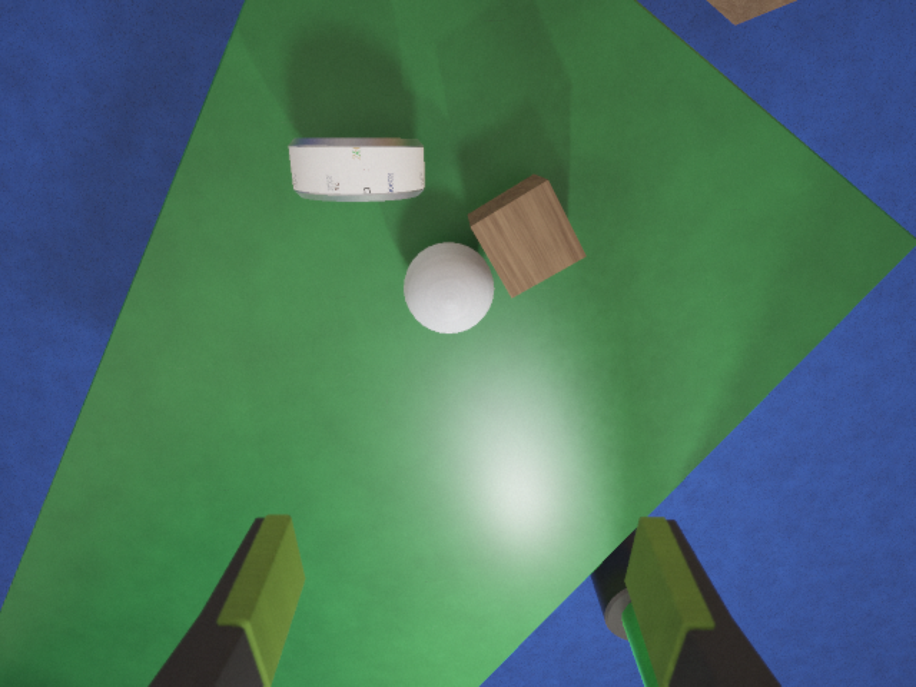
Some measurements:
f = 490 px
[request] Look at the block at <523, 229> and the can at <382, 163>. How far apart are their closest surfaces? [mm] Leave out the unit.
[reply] 38
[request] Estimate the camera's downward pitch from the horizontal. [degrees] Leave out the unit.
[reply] 67
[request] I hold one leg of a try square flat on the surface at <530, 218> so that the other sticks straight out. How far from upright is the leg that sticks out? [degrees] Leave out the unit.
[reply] 0
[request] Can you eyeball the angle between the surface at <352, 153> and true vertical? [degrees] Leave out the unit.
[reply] 84
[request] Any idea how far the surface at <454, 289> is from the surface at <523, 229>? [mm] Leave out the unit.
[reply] 60
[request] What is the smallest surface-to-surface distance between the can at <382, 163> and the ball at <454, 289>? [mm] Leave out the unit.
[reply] 37
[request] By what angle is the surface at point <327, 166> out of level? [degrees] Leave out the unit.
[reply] 16
